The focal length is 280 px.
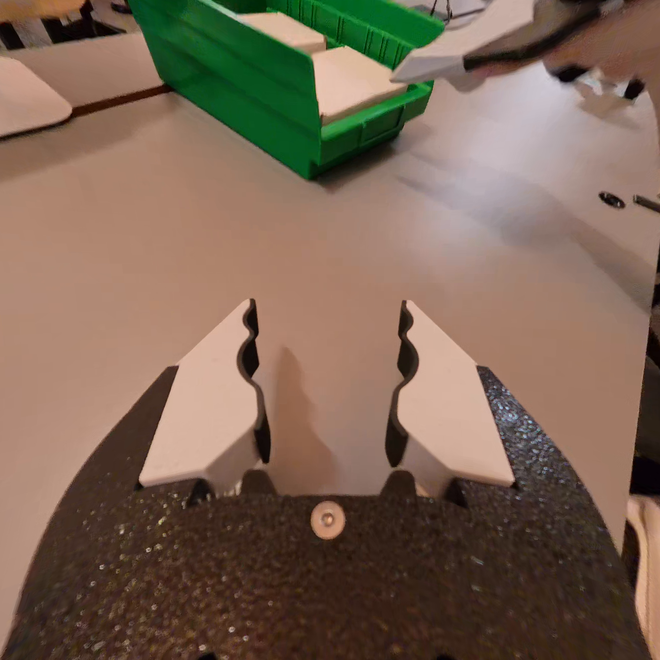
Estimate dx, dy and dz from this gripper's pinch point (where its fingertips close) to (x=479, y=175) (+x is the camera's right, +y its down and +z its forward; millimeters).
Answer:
(192, -184, 203)

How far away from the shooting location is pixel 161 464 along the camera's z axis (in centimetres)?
6.2

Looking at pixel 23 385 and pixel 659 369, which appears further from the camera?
pixel 659 369

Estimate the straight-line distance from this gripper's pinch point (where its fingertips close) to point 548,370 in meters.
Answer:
0.190

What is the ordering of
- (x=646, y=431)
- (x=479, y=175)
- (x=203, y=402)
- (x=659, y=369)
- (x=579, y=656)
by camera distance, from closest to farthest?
(x=579, y=656) < (x=203, y=402) < (x=646, y=431) < (x=659, y=369) < (x=479, y=175)

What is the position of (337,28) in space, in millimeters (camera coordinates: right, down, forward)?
(10, -394, 362)

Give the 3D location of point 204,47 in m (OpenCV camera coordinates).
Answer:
(-0.122, -0.276, 0.270)

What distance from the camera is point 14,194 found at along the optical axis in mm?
232

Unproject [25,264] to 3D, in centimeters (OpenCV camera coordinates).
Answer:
(-22.0, -4.7, 20.1)

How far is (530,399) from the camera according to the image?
203 millimetres

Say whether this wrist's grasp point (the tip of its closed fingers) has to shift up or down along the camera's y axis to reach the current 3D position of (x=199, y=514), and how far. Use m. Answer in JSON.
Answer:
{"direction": "down", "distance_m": 0.048}

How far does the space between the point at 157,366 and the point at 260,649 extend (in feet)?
0.571

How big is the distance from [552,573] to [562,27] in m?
0.279

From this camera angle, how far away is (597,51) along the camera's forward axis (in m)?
0.196

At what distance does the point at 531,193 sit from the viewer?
1.156ft

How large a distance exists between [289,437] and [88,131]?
37.4cm

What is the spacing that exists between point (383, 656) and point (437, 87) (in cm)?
68.4

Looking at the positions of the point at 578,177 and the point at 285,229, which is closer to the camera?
the point at 285,229

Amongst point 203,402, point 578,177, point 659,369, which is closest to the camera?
point 203,402

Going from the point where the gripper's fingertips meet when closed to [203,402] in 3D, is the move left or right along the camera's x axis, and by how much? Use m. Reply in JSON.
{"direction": "left", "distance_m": 0.036}

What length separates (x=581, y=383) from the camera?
216 millimetres

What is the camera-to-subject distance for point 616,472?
18.4 centimetres

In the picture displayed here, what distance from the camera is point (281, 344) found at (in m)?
0.198

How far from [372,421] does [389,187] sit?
262 millimetres

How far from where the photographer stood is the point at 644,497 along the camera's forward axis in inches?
10.71

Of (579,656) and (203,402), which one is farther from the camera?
(203,402)

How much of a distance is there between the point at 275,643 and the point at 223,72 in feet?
1.293
